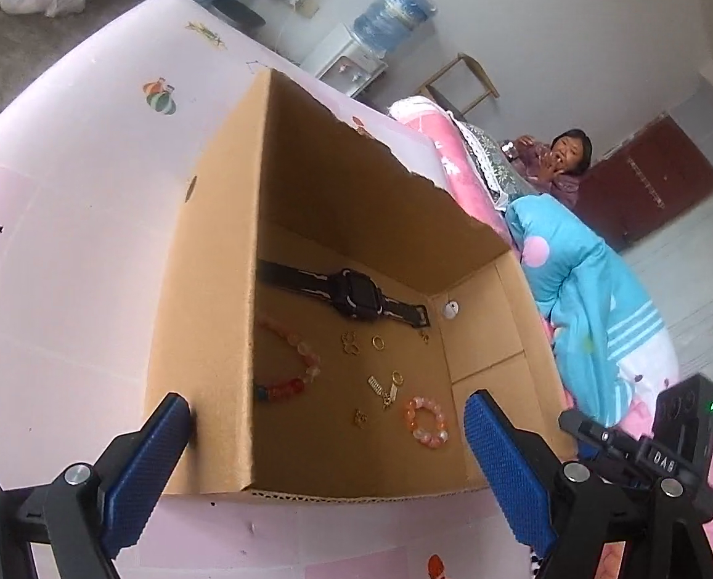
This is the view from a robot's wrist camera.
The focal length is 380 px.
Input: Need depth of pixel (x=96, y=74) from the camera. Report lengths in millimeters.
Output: roughly 223mm
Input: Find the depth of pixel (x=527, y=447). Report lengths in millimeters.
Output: roughly 84mm
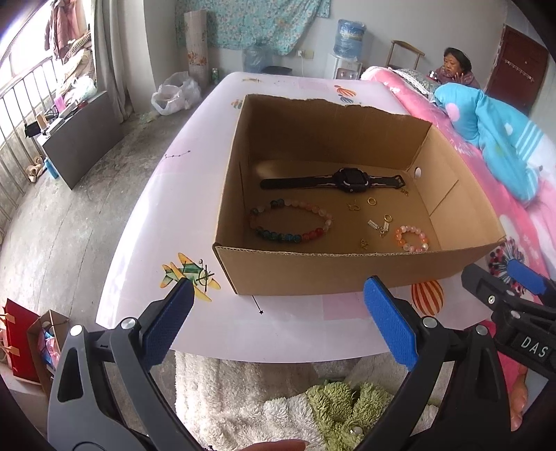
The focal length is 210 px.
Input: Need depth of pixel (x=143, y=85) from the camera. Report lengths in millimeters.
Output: roughly 1138mm
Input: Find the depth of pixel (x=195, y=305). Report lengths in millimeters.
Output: roughly 196mm
